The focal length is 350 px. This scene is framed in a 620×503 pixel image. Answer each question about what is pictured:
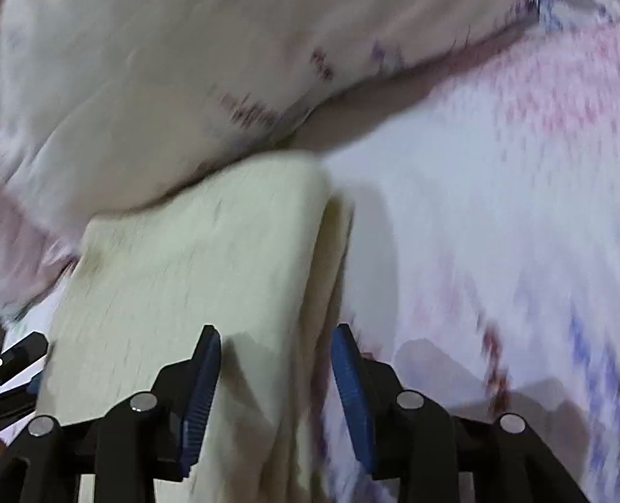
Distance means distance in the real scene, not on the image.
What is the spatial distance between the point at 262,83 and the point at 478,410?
0.629 feet

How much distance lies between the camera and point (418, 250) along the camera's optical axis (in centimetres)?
15.8

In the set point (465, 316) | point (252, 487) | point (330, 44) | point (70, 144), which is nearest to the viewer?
point (252, 487)

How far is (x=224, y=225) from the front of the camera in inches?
7.33

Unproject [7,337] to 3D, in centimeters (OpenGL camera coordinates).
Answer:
(-64.1, -18.9, -53.4)

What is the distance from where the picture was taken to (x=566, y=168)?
0.427 ft

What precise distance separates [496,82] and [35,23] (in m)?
0.271

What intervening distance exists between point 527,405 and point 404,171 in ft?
0.425

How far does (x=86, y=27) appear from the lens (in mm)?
129

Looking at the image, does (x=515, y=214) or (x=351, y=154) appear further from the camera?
(x=351, y=154)

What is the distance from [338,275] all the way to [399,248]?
33 millimetres

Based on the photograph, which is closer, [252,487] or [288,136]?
[252,487]

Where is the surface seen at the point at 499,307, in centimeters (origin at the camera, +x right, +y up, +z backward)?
(7.7, -2.2, -12.7)

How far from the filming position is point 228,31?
0.478ft

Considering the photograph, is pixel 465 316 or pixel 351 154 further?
pixel 351 154

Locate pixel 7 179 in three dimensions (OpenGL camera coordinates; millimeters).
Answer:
(-288, 70, -242)

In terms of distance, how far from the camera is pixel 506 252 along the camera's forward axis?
13.5cm

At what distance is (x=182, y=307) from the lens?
0.166 metres

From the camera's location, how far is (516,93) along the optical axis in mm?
159

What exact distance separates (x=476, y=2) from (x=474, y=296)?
16.2 cm

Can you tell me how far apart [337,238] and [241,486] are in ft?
0.412

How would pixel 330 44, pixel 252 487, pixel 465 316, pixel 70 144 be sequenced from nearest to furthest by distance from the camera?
pixel 252 487, pixel 465 316, pixel 330 44, pixel 70 144

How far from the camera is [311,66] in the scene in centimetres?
18.1
